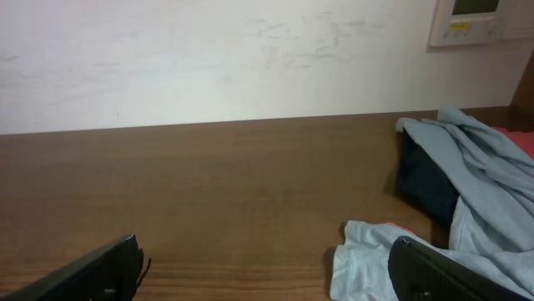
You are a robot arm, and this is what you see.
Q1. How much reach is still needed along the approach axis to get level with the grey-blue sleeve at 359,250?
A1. around 127 millimetres

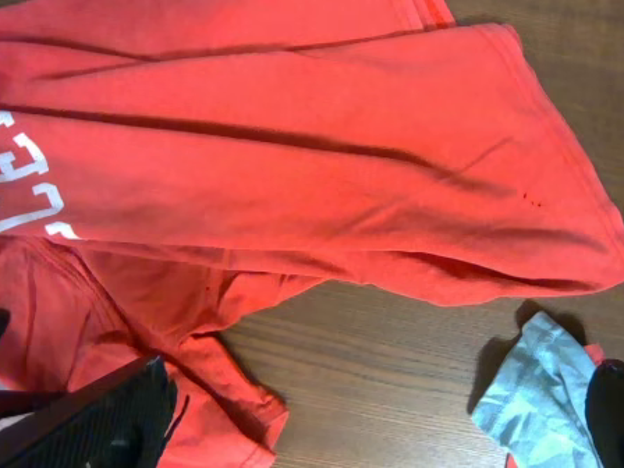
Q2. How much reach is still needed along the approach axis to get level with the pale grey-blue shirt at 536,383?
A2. around 172 millimetres

